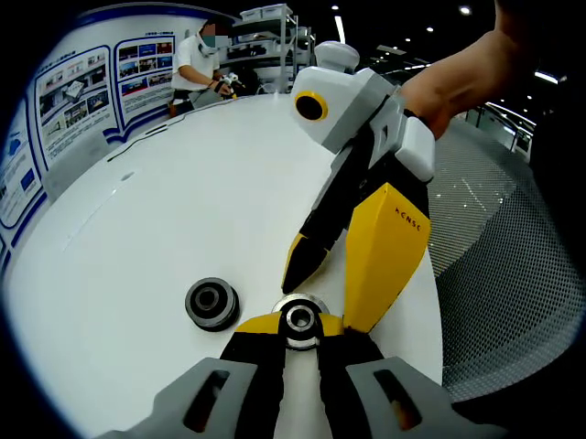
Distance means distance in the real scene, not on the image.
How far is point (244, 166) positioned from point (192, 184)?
0.095 meters

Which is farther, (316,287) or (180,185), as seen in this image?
(180,185)

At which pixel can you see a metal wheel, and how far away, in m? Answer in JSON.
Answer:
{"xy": [301, 321], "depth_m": 0.125}

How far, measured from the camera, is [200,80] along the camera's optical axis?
0.961 meters

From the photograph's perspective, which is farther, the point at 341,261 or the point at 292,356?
the point at 341,261

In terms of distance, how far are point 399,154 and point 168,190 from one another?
1.067 ft

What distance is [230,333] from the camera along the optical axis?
0.411ft

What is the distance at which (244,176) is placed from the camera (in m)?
0.292

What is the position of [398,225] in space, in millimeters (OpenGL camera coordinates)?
(39, 0, -68)

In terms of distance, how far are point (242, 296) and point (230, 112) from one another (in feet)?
2.850

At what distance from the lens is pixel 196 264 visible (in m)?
0.170

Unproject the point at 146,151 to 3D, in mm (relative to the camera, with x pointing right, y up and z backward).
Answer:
(-478, 233, -449)

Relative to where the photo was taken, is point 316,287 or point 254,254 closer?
point 316,287

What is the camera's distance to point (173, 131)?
598 mm

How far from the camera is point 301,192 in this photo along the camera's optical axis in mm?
260

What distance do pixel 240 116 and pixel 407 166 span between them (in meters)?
0.755

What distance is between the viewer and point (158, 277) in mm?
154

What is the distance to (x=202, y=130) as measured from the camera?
53.8 cm
